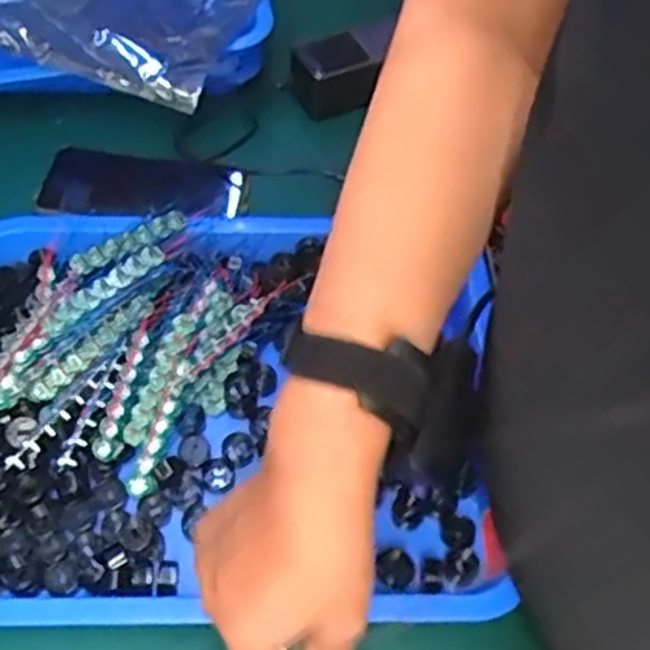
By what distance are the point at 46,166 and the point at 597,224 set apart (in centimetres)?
53.7

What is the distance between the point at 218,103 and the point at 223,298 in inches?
9.02

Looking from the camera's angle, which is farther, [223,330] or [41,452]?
[223,330]

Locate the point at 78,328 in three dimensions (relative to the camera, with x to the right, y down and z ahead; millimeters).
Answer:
(-162, 3, 548)

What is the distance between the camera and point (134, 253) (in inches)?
23.45

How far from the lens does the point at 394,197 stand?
1.172 ft

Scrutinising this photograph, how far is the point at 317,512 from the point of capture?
1.213 feet

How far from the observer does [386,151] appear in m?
0.358

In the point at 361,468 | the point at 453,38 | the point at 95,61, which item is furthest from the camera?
the point at 95,61

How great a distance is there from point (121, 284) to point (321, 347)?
0.756ft

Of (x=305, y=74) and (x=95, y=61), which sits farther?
(x=305, y=74)

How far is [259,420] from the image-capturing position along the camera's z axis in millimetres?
565

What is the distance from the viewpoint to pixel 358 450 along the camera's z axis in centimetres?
36.5

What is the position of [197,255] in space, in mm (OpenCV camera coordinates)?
(-94, -50, 614)

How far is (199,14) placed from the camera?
2.343 ft

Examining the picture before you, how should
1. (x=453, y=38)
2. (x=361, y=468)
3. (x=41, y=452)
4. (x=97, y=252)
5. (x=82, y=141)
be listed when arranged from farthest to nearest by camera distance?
(x=82, y=141) > (x=97, y=252) > (x=41, y=452) > (x=361, y=468) > (x=453, y=38)

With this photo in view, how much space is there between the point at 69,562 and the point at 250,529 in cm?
17.6

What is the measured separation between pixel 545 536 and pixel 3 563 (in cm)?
31.4

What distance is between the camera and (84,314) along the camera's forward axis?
21.67 inches

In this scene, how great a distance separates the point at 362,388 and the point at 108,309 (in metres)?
0.257

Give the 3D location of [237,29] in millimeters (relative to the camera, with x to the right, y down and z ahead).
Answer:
(-75, -251, 712)

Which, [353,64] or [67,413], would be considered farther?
[353,64]

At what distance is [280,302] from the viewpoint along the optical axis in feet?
1.964
